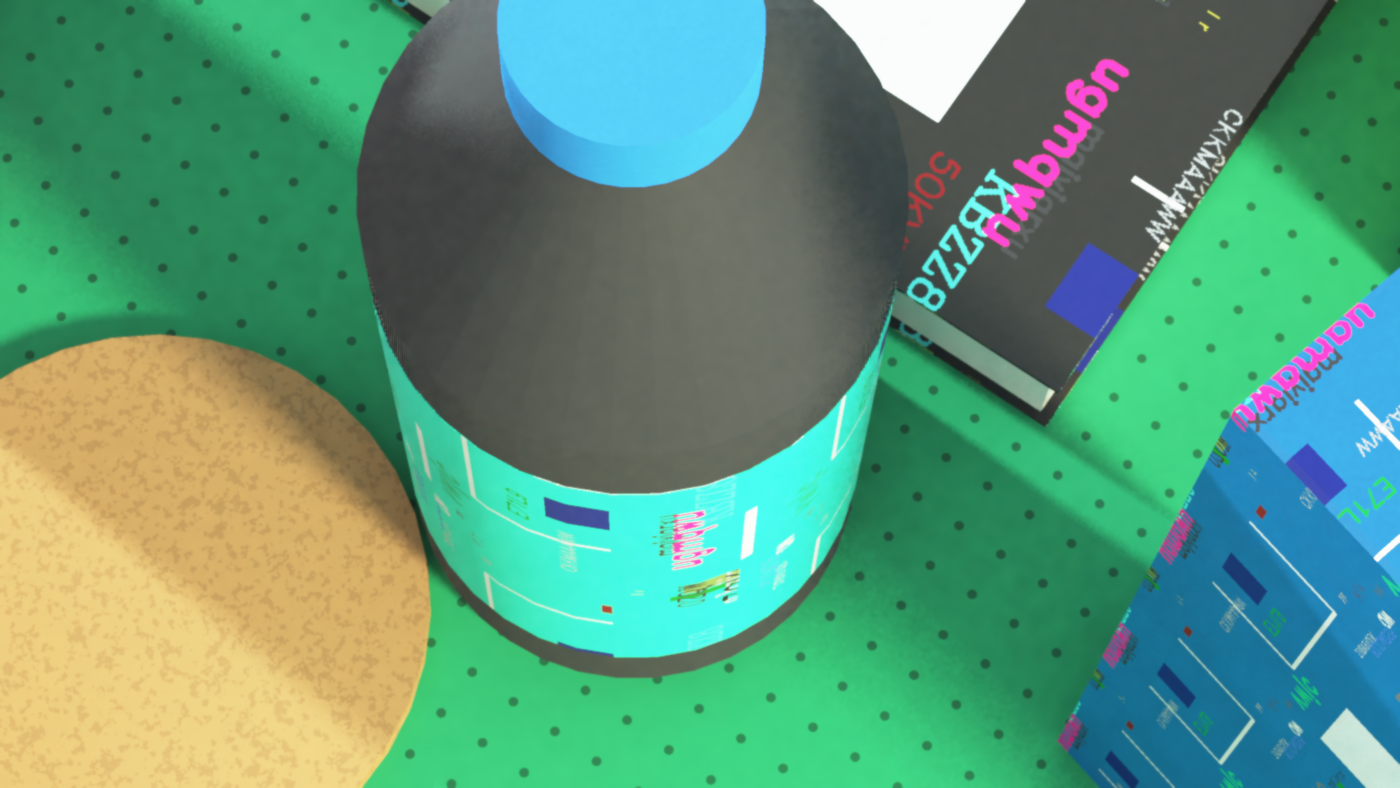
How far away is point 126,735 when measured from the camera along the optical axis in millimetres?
562

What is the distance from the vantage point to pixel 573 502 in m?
0.474

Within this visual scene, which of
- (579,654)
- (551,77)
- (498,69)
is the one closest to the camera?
(551,77)

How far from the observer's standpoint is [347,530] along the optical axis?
0.572 m

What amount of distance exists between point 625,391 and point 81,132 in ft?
0.597

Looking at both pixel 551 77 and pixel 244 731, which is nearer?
pixel 551 77

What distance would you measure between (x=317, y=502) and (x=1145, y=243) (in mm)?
136

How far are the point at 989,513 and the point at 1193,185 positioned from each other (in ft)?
0.199

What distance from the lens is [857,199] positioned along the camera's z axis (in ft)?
1.474

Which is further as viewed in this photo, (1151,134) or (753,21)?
(1151,134)

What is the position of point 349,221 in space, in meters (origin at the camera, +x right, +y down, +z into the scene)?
(-0.057, -0.028, 0.591)

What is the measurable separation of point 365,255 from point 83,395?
0.134 metres

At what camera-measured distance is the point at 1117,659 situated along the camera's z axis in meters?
0.506

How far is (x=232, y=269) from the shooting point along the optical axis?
589mm

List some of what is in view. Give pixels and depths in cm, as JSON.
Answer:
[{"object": "bottle", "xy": [633, 311], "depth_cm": 43.5}]

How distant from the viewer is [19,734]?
562 mm

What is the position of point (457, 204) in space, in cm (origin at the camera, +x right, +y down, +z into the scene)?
(-2.9, -2.3, 43.9)

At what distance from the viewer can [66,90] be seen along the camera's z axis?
23.51 inches
